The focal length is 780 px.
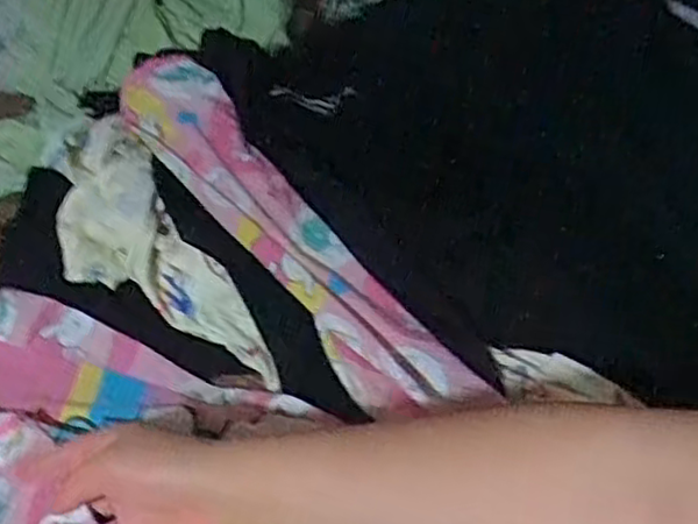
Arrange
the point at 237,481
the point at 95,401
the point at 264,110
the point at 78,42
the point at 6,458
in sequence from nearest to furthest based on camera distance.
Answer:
the point at 237,481
the point at 6,458
the point at 95,401
the point at 264,110
the point at 78,42

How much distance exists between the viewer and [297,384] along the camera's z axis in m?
0.545

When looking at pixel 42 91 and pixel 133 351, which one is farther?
pixel 42 91

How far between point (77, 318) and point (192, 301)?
0.088 meters

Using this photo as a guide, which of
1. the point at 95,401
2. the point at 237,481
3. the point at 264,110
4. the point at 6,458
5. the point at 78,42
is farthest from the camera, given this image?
the point at 78,42

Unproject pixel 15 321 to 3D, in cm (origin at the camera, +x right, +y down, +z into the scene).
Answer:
(-24.6, 4.4, 56.4)

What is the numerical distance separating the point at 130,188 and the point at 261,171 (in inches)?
4.11

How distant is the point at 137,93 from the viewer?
61.4 cm

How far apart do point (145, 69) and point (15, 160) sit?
242 mm

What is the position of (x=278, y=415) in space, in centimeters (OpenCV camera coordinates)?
(-4.9, 10.6, 54.0)

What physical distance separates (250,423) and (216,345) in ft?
0.240

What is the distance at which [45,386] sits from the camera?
541 mm

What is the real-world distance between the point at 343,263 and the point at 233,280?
82mm

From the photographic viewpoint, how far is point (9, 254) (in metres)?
0.597

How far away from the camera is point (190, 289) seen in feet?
1.877

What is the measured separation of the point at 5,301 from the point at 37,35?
17.98 inches

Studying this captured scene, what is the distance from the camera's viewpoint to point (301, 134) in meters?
0.657

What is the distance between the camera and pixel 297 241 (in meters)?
0.540

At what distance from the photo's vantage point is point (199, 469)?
15.75 inches

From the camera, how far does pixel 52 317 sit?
1.875ft

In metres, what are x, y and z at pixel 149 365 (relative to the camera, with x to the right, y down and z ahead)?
(-0.146, 0.076, 0.566)

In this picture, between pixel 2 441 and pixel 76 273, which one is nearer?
pixel 2 441

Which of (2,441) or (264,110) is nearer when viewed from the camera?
(2,441)
